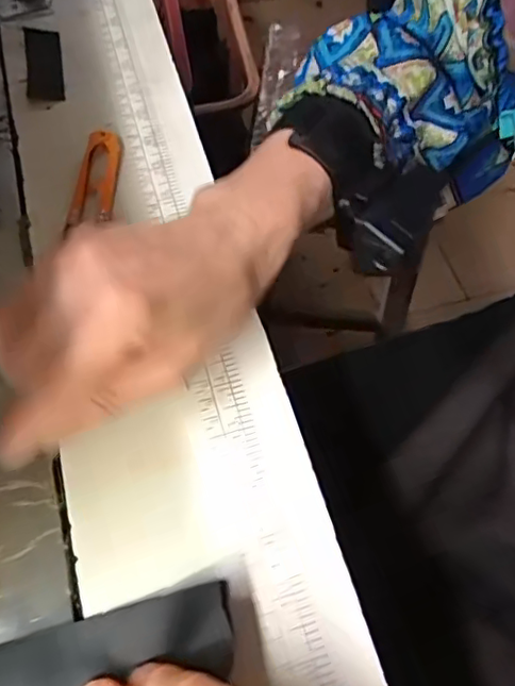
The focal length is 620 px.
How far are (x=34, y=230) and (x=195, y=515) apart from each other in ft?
0.62

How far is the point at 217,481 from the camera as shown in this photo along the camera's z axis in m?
0.28

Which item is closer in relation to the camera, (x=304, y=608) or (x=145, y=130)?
(x=304, y=608)

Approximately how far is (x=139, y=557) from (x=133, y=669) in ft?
0.14

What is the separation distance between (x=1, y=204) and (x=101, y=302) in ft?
0.57

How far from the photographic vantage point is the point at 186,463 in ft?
0.94

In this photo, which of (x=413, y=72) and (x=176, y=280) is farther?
(x=413, y=72)

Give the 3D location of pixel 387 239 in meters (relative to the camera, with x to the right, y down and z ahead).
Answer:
(0.064, -0.050, 0.301)

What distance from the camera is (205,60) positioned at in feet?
3.11

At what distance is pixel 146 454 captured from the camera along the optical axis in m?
0.29

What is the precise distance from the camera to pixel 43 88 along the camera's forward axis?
1.346ft

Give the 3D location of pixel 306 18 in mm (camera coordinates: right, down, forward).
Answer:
(135, -880, 1678)

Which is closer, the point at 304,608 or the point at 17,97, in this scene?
the point at 304,608

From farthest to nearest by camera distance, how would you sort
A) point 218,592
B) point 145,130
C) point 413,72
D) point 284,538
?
point 145,130, point 413,72, point 284,538, point 218,592

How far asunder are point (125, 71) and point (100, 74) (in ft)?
0.05

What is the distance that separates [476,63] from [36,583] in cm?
33.7

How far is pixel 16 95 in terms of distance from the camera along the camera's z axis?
40.6cm

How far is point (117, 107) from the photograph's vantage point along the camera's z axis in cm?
40.1

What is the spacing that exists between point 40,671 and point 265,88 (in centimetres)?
73.9

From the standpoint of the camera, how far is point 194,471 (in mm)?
283

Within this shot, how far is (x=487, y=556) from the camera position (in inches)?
18.73

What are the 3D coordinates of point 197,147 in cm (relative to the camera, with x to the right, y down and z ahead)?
(-3.7, -12.2, 38.9)

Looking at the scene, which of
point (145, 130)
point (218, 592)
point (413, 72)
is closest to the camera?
point (218, 592)
